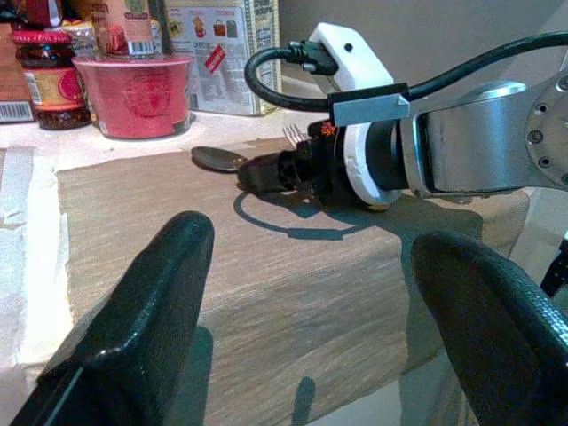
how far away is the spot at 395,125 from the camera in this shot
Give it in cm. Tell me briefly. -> The spot at 395,125 lies at roughly 20.7 cm from the camera.
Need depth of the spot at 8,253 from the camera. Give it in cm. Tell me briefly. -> The range from the camera to the spot at 8,253 is 20.9 cm.
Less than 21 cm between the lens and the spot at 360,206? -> no
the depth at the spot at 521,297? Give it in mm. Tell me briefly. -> The z-distance from the camera to the spot at 521,297 is 66 mm.
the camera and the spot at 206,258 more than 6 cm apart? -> yes
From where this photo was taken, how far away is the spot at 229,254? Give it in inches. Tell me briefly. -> The camera is separated from the spot at 229,254 by 8.5 in.
